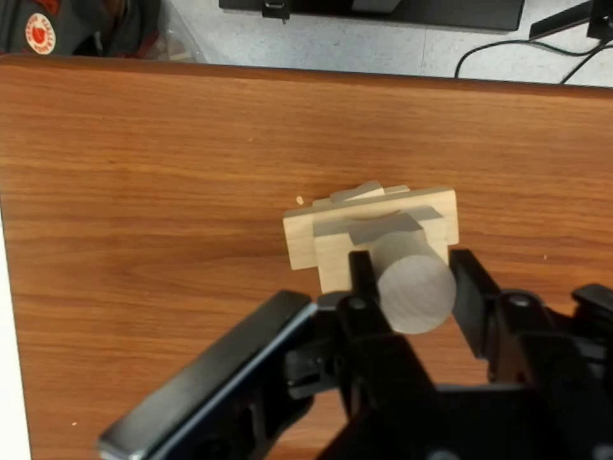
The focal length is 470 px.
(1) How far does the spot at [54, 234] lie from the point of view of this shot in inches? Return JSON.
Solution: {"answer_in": 12.3}
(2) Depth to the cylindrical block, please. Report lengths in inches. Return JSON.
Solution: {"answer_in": 6.1}
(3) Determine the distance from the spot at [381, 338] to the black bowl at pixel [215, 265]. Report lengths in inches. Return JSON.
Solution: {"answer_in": null}
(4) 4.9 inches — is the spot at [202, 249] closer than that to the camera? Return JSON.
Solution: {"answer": false}
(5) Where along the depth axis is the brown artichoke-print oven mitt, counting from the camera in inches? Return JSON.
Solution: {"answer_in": null}
